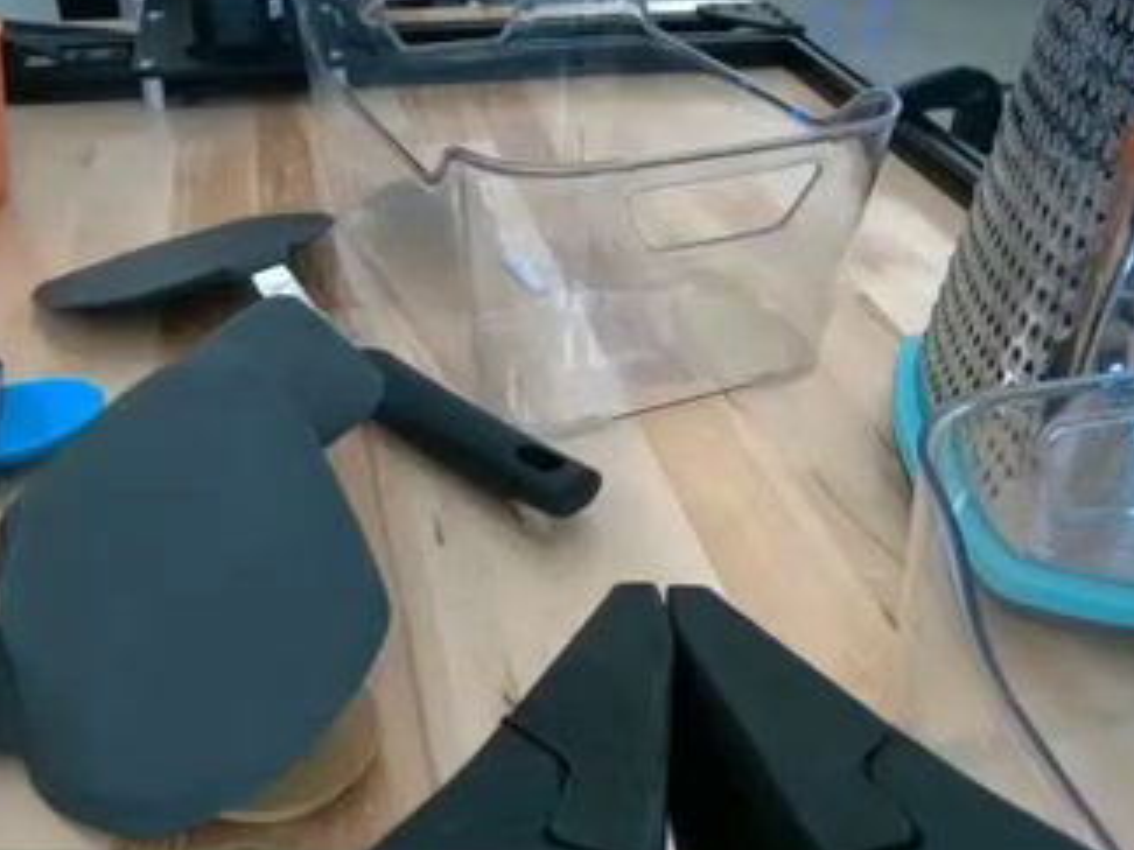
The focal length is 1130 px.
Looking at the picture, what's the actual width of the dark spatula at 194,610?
103 mm
